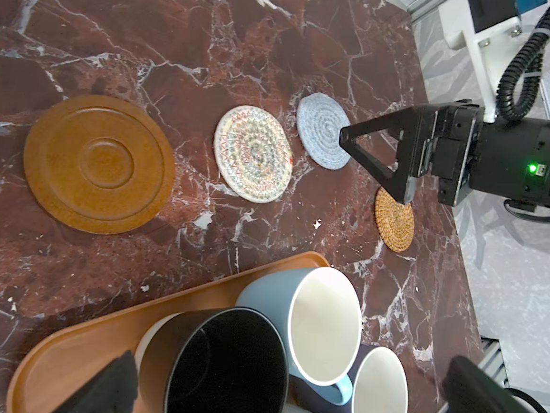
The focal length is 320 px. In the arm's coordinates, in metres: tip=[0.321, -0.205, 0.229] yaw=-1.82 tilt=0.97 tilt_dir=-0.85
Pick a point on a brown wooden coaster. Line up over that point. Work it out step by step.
Brown wooden coaster: pixel (99, 156)
Where the gripper would land: (112, 327)
Error right in the image ≈ -0.028 m
Error up in the image ≈ 0.125 m
Image right, in the arm's axes = (cos(yaw), sin(yaw)) = (cos(-1.82), sin(-1.82)) = (-0.247, -0.969)
Image up, in the arm's axes = (-sin(yaw), cos(yaw)) = (0.969, -0.247)
Move = error right * image right + error up * image up = -0.028 * (-0.247, -0.969) + 0.125 * (0.969, -0.247) = (0.128, -0.004) m
Goal = tip + move = (0.321, -0.205) + (0.128, -0.004) = (0.449, -0.209) m
Distance to move = sqrt(0.128^2 + (-0.004)^2) = 0.128 m
Lined up already (within 0.02 m)? 0.128 >= 0.02, so no
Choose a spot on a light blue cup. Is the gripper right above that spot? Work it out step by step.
Light blue cup: pixel (308, 299)
Where the gripper would land: (112, 327)
Error right in the image ≈ 0.161 m
Error up in the image ≈ 0.017 m
Image right, in the arm's axes = (cos(yaw), sin(yaw)) = (cos(-1.82), sin(-1.82)) = (-0.247, -0.969)
Image up, in the arm's axes = (-sin(yaw), cos(yaw)) = (0.969, -0.247)
Move = error right * image right + error up * image up = 0.161 * (-0.247, -0.969) + 0.017 * (0.969, -0.247) = (-0.023, -0.160) m
Goal = tip + move = (0.321, -0.205) + (-0.023, -0.160) = (0.298, -0.365) m
Distance to move = sqrt((-0.023)^2 + (-0.160)^2) = 0.162 m
Lined up (within 0.02 m)? 0.162 >= 0.02, so no
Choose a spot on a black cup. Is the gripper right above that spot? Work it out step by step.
Black cup: pixel (213, 365)
Where the gripper would land: (112, 327)
Error right in the image ≈ 0.082 m
Error up in the image ≈ -0.033 m
Image right, in the arm's axes = (cos(yaw), sin(yaw)) = (cos(-1.82), sin(-1.82)) = (-0.247, -0.969)
Image up, in the arm's axes = (-sin(yaw), cos(yaw)) = (0.969, -0.247)
Move = error right * image right + error up * image up = 0.082 * (-0.247, -0.969) + (-0.033) * (0.969, -0.247) = (-0.052, -0.071) m
Goal = tip + move = (0.321, -0.205) + (-0.052, -0.071) = (0.269, -0.276) m
Distance to move = sqrt((-0.052)^2 + (-0.071)^2) = 0.088 m
Lined up (within 0.02 m)? 0.088 >= 0.02, so no
